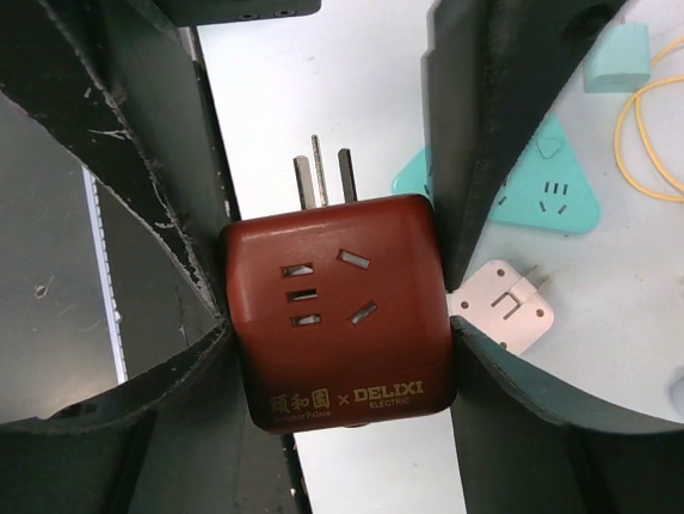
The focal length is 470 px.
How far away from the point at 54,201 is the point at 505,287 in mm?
408

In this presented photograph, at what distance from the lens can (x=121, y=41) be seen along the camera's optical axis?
0.261 ft

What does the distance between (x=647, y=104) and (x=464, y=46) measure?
0.35 metres

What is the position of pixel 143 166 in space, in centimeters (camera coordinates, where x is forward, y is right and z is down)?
(9.2, -3.9, -1.8)

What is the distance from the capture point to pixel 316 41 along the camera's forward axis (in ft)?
1.39

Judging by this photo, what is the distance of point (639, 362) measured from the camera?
32.8 cm

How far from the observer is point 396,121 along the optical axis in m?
0.40

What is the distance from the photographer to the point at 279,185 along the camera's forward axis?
0.40 metres

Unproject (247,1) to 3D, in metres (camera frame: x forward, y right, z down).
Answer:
(0.122, -0.024, -0.066)

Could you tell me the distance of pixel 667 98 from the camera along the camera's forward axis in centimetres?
35.9

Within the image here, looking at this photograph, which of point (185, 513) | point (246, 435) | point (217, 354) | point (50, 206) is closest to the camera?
point (185, 513)

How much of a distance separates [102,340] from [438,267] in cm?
37.1

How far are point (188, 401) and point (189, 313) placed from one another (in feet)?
1.05

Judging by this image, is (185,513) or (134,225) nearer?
(185,513)

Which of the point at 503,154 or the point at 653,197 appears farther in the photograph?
the point at 653,197

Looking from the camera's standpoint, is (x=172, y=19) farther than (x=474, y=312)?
No

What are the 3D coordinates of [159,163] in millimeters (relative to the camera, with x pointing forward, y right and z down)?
(94, -36, -19)

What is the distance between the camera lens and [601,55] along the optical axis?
13.73 inches

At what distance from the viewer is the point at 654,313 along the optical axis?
33.2 cm

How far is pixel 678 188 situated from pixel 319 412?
349 millimetres

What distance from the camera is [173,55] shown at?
11.3 centimetres

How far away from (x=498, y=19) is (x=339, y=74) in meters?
0.35

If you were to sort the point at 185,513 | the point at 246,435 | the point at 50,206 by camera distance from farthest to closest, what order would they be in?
1. the point at 50,206
2. the point at 246,435
3. the point at 185,513
